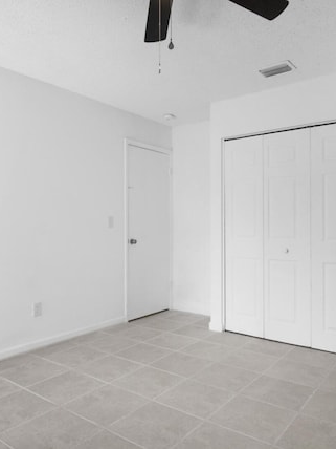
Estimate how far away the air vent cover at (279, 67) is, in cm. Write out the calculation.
Endpoints: (261, 74), (293, 64)
Actual span ~ 29.0 cm
Apparent span = sqrt((293 - 261)**2 + (74 - 64)**2) = 34 px
Focal length ~ 370 px
Distance = focal length * actual span / apparent span = 370 * 29.0 / 34 = 315.6 cm
